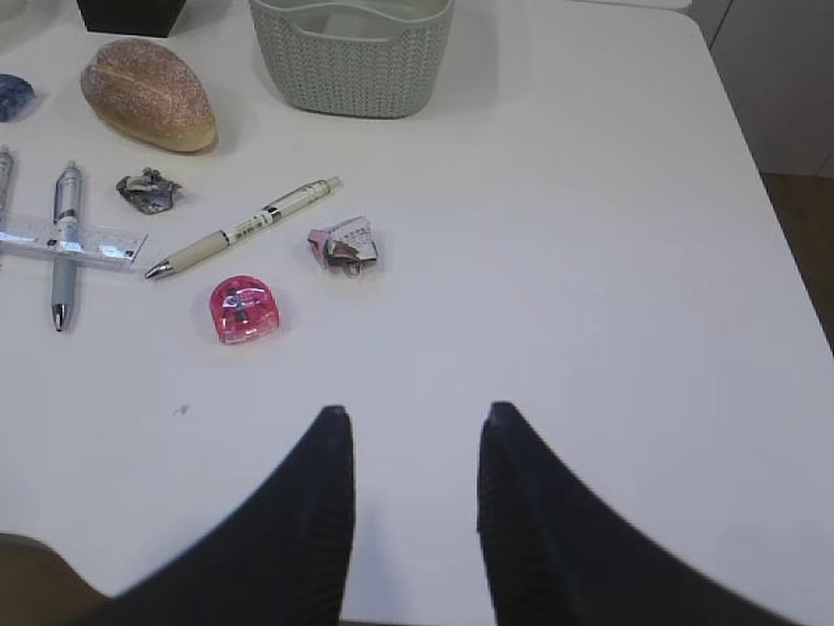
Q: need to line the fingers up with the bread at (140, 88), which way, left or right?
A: Left.
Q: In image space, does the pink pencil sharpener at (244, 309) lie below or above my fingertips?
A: Above.
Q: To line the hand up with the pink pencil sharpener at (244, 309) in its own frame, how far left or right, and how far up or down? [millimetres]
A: 95 millimetres to the left, 94 millimetres down.
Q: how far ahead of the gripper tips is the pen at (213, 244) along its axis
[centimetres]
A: 29.7 centimetres.
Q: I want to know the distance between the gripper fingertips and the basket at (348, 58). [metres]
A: 0.399 metres.
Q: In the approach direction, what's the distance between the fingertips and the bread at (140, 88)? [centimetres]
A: 36.6 centimetres.
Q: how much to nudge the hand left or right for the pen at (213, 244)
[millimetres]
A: 125 millimetres to the left.
